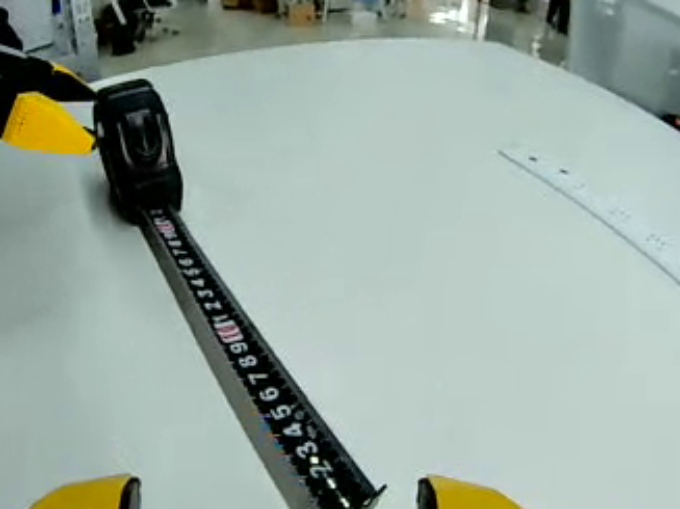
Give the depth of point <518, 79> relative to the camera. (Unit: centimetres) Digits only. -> 65.3
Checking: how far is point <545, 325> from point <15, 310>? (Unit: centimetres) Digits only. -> 30.5
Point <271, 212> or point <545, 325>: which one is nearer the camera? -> point <545, 325>
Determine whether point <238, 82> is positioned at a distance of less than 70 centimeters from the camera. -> yes
